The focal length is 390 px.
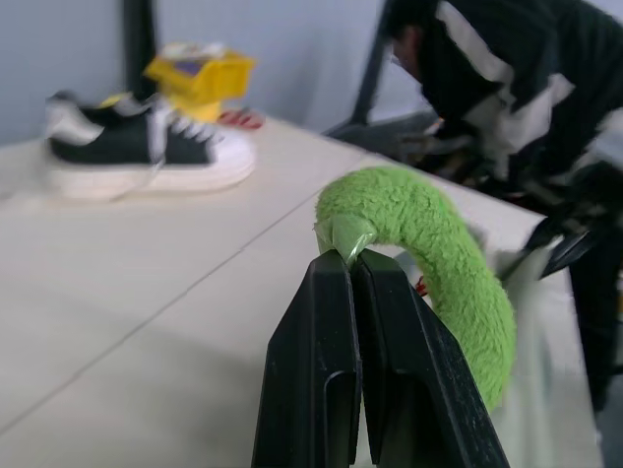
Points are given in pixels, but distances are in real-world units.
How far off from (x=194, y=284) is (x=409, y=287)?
0.328m

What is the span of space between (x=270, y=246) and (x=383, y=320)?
1.269 ft

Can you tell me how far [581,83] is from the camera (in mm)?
828

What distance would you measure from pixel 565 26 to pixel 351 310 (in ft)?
3.366

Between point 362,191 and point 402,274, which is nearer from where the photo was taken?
point 402,274

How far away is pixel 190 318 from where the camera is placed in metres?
0.336

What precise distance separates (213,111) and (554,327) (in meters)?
0.661

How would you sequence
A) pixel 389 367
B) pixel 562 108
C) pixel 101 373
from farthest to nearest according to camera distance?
pixel 562 108
pixel 101 373
pixel 389 367

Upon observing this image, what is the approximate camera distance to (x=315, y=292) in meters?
0.073

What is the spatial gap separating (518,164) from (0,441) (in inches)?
37.96

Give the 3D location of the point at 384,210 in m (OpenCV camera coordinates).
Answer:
(0.020, -0.006, 0.107)

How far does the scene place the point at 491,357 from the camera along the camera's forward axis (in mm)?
97

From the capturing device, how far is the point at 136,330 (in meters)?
0.314

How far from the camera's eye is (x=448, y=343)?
6.5 centimetres

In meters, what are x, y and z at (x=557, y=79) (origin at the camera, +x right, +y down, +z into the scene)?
(0.532, -0.335, 0.825)

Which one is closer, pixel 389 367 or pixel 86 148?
pixel 389 367

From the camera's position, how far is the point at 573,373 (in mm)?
380

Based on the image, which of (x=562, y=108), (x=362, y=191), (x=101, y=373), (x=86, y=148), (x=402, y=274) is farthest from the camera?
(x=562, y=108)

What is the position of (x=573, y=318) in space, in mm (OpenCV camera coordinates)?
(318, 103, 462)

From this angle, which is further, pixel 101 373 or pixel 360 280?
pixel 101 373

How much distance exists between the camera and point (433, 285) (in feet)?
0.371

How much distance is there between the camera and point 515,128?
843 millimetres
